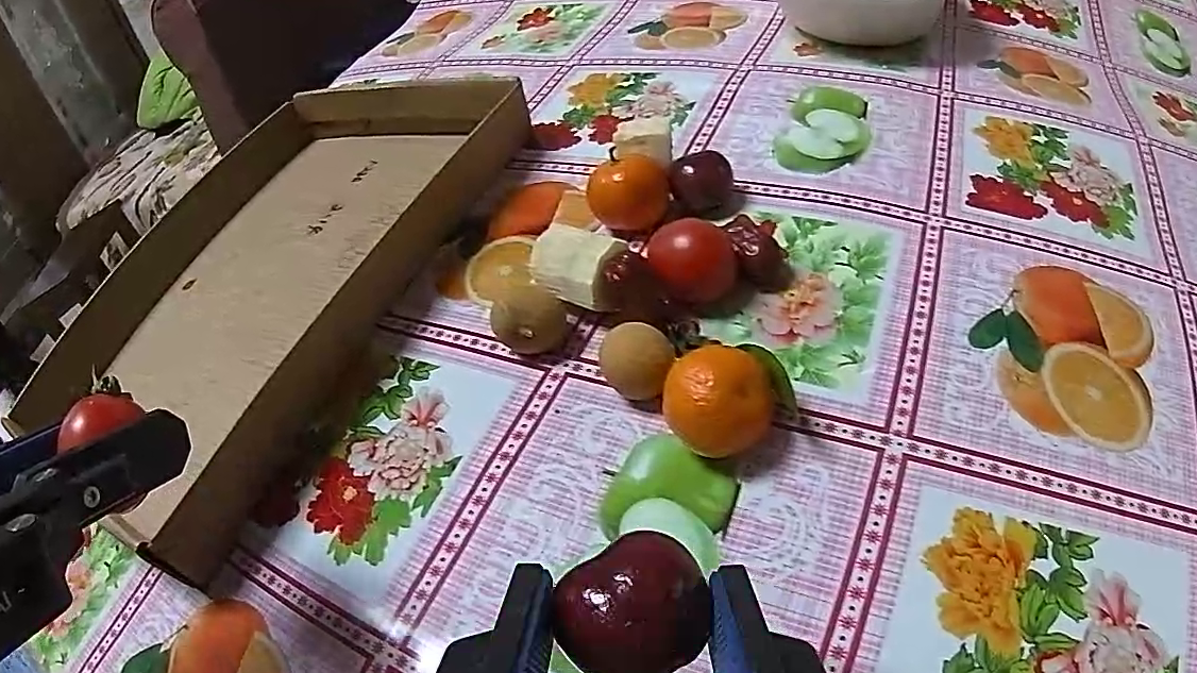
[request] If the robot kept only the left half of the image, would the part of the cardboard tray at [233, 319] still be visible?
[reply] Yes
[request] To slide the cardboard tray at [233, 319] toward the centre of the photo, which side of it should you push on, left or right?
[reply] Left
